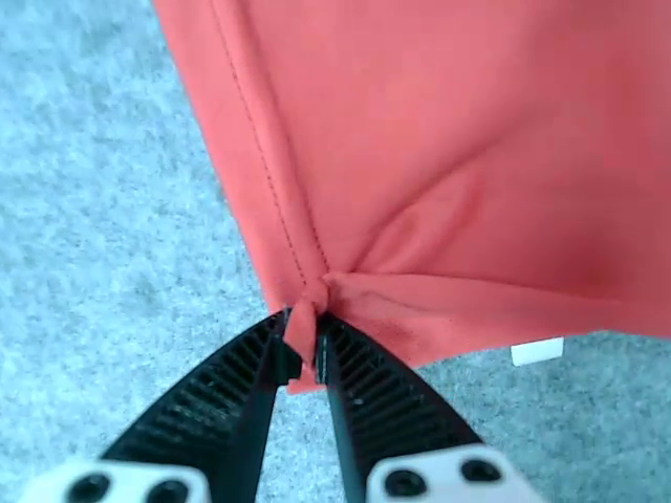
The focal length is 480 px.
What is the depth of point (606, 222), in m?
0.126
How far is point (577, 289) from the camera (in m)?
0.130
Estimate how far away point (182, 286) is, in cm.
14.3
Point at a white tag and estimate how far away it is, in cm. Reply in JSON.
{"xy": [537, 353], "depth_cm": 14.8}
